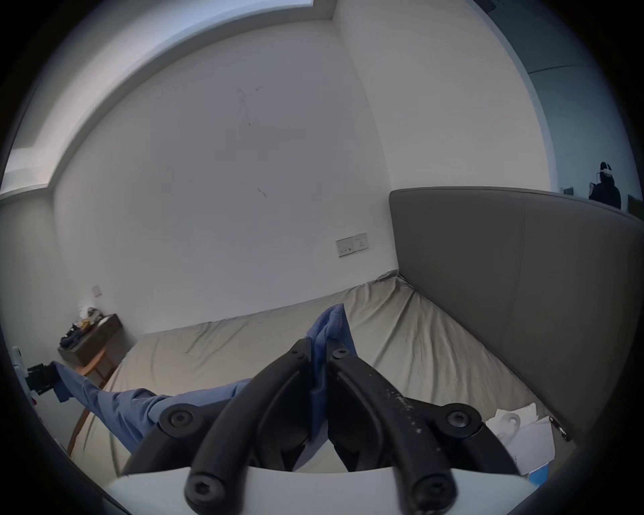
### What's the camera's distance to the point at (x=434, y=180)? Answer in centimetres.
Roughly 62.2 cm.

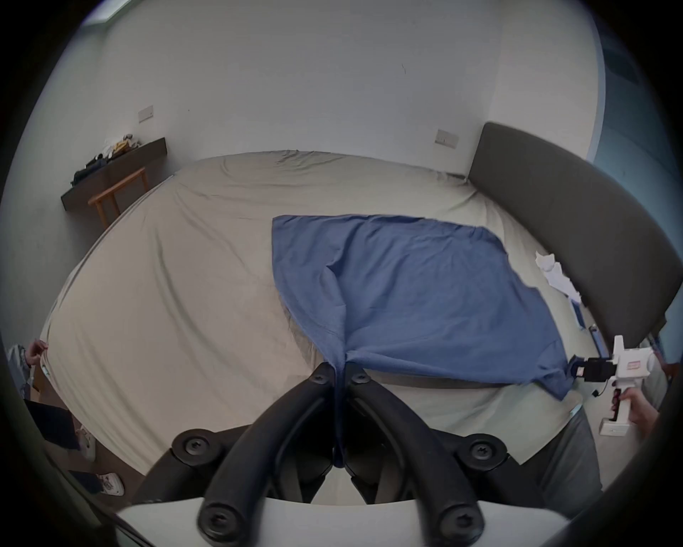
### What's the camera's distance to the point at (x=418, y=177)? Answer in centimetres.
Roughly 98.4 cm.

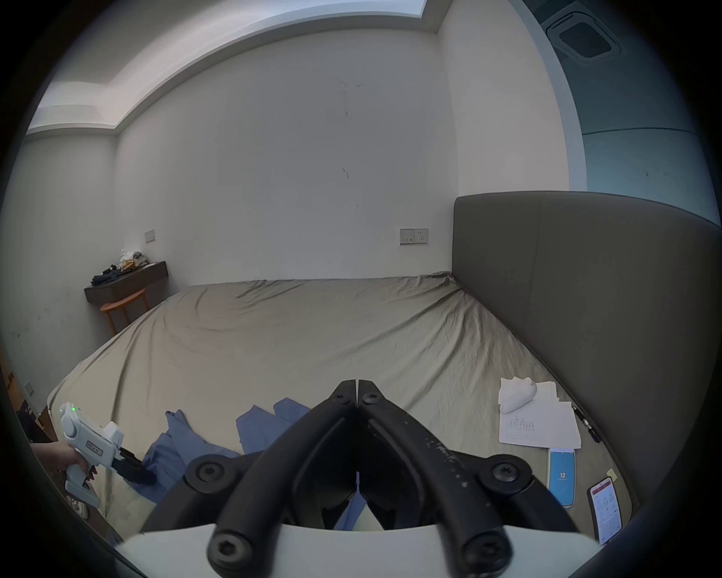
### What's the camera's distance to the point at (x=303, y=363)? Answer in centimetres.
Roughly 59.7 cm.

